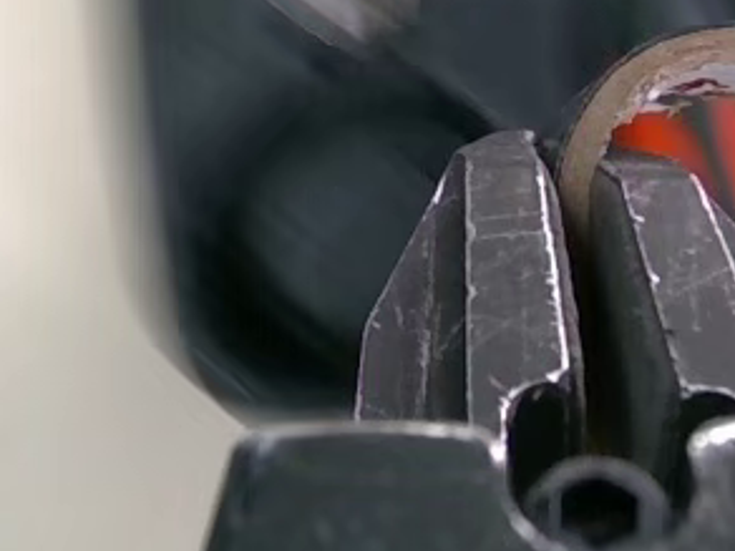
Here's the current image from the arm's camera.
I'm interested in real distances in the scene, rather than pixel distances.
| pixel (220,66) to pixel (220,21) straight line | 0.009m. |
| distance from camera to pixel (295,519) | 0.052m. |
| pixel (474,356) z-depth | 0.063m. |
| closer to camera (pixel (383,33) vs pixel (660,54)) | Pixel (660,54). |
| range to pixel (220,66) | 0.179m. |
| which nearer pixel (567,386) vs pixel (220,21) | Pixel (567,386). |
